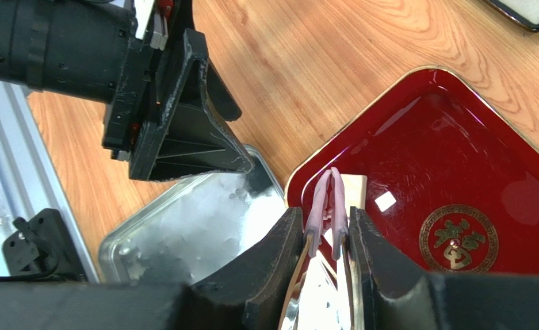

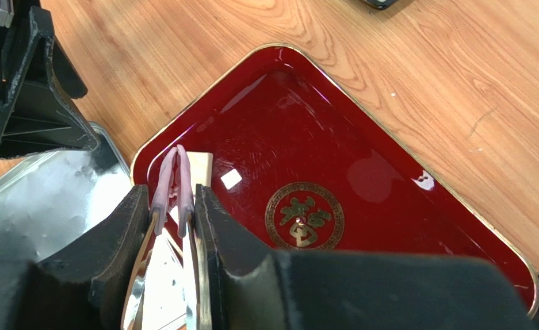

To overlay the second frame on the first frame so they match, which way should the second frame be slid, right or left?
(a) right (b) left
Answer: (a) right
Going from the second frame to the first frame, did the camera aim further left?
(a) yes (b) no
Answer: (a) yes
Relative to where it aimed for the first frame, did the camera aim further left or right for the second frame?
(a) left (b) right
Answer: (b) right
